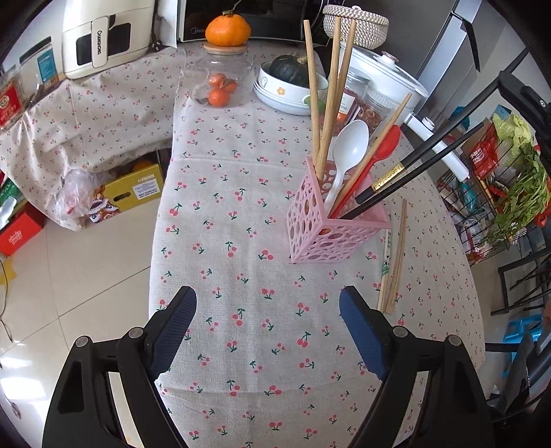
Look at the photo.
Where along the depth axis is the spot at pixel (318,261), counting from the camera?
25.2 centimeters.

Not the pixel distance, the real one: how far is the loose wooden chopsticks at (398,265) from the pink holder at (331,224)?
19.8 centimeters.

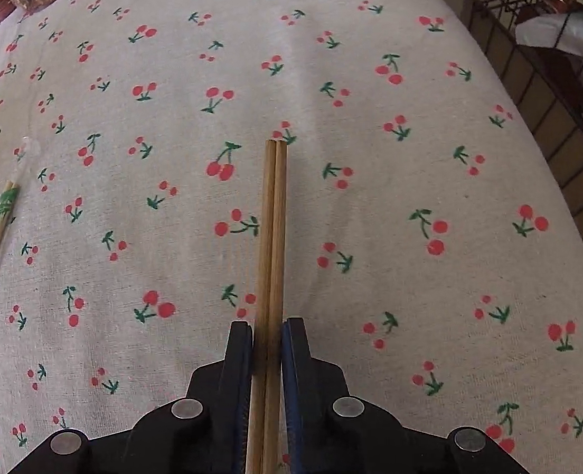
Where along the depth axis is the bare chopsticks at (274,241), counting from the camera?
13.4 centimeters.

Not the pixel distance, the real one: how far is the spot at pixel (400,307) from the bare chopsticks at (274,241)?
5.1 centimeters.

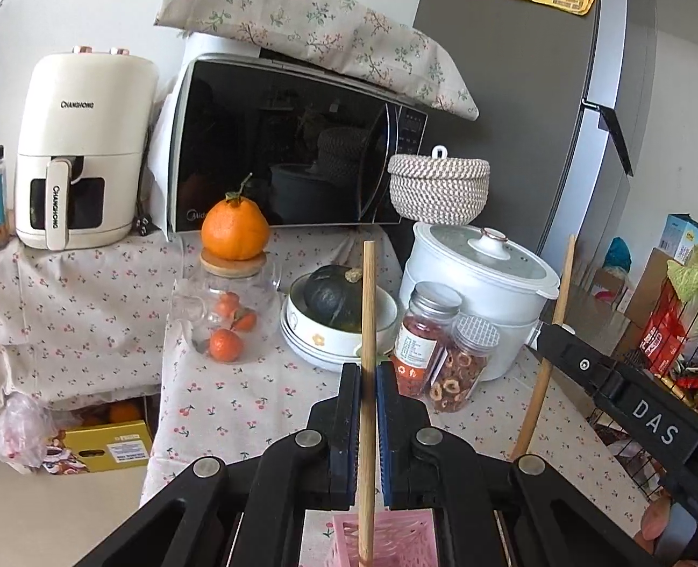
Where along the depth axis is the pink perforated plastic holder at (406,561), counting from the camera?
19.8 centimeters.

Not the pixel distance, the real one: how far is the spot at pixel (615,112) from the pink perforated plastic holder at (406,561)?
80.8 centimeters.

